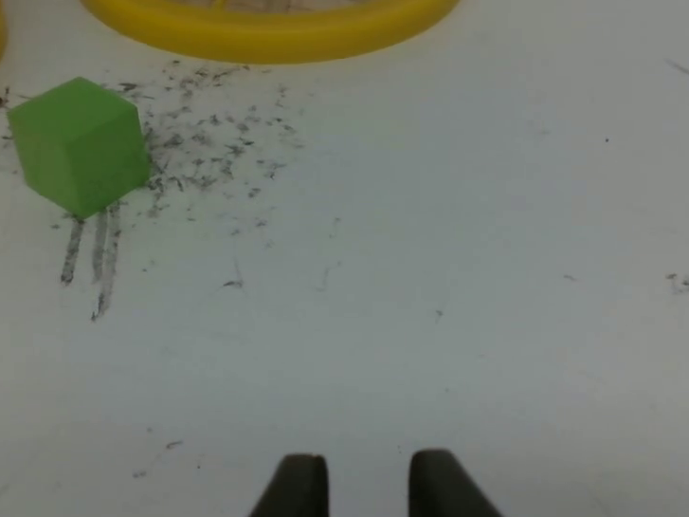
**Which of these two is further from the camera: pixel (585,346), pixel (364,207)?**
pixel (364,207)

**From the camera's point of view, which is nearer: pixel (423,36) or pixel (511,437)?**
pixel (511,437)

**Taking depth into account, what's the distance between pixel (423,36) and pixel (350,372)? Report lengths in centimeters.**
23.1

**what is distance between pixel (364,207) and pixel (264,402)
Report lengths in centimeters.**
10.4

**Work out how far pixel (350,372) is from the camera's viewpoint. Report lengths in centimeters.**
27.5

